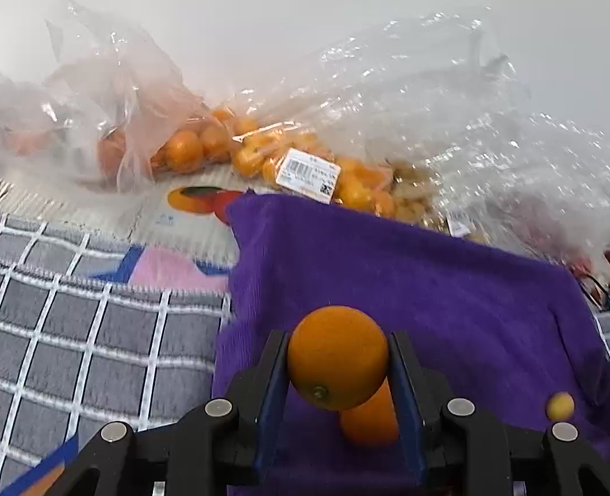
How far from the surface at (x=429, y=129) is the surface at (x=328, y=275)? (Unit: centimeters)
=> Approximately 18.7 cm.
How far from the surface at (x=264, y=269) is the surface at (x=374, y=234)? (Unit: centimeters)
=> Approximately 10.8 cm.
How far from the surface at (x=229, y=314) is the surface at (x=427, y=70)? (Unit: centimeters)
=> Approximately 27.5 cm.
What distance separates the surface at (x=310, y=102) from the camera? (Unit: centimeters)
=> Approximately 30.8 cm.
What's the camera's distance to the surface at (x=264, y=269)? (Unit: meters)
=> 0.216 m.
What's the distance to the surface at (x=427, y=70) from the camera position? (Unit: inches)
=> It's about 11.5 in away.
